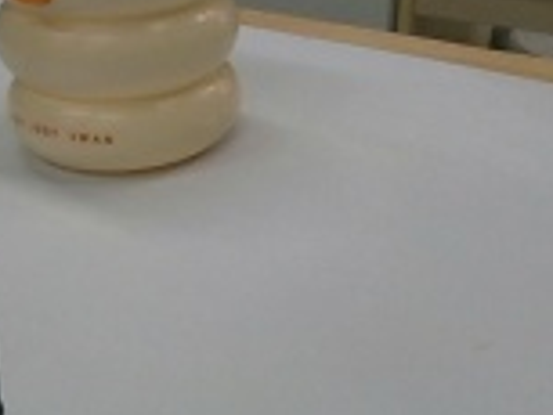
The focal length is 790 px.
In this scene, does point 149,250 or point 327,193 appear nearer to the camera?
point 149,250

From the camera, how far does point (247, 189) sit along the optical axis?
31.4 cm

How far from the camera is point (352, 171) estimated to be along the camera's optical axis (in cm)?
32.8

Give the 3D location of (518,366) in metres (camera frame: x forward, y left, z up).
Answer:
(0.222, -0.068, -0.045)

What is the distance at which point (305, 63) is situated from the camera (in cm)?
44.3

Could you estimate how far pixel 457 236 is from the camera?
28.2 cm

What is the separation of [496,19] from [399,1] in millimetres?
184

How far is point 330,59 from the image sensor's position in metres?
0.450

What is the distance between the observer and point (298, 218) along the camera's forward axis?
29.5cm

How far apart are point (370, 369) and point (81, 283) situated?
10.1cm

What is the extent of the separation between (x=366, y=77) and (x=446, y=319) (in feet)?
0.687

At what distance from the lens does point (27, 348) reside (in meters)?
0.230

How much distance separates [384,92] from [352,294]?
7.04 inches

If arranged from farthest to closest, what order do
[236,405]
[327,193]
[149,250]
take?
1. [327,193]
2. [149,250]
3. [236,405]

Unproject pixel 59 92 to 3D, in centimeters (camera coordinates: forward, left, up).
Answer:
(30.7, 8.5, 4.5)

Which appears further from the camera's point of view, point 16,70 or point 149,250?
point 16,70

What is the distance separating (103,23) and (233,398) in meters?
0.155

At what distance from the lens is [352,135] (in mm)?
359

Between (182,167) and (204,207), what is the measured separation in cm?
3.5

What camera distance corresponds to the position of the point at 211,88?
1.079ft

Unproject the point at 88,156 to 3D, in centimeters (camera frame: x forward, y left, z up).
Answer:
(31.4, 7.6, 2.0)

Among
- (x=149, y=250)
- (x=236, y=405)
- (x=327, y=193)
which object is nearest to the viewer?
(x=236, y=405)
